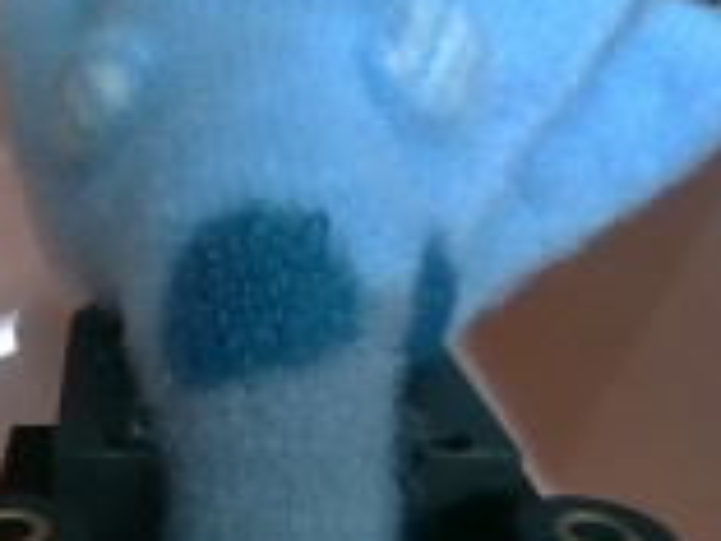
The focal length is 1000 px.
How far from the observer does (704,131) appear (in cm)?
10.0

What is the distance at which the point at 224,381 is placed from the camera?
78 millimetres

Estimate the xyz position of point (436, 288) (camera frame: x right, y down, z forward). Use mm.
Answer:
(6, 2, 90)

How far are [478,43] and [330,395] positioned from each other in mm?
32

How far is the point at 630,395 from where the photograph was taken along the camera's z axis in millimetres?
157

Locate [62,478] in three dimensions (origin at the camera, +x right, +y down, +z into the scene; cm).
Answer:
(-2.3, 1.6, 7.4)

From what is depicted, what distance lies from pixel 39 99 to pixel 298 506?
0.138 ft

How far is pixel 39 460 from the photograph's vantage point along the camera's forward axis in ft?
0.278

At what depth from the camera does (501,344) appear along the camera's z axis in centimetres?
17.8

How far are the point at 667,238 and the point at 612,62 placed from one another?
49mm

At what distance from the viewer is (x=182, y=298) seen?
7.8 cm

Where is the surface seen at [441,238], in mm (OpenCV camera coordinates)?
(6, -3, 89)

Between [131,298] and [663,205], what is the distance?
8.1 centimetres

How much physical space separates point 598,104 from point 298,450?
44mm

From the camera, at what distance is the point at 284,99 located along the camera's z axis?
0.082 m

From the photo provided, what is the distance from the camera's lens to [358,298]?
8.0cm

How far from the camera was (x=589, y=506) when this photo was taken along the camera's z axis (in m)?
0.081
